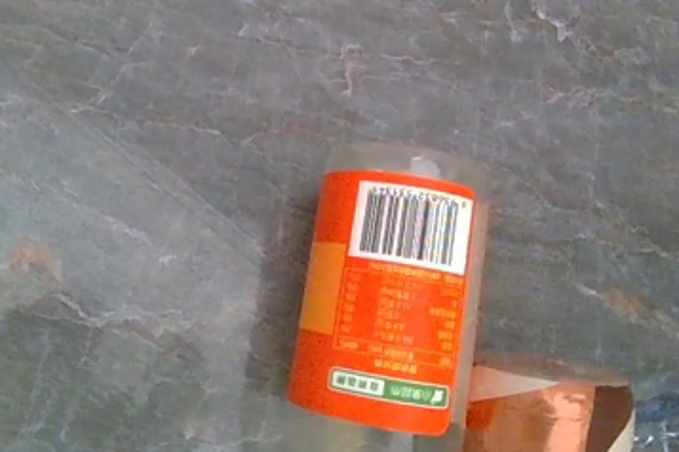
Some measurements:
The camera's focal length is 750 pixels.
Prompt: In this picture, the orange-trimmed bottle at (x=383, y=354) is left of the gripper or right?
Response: Right.

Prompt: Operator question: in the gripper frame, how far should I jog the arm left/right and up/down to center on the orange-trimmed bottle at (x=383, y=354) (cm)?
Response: Right: 2.1 cm; down: 8.5 cm.

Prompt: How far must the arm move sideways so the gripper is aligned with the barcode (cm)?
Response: Right: 3.2 cm.

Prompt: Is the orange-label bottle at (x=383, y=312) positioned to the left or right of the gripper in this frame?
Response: Right.

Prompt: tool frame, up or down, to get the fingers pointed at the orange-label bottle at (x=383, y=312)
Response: Down.

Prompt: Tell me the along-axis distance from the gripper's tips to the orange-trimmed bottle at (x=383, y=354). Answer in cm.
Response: 10.1 cm.

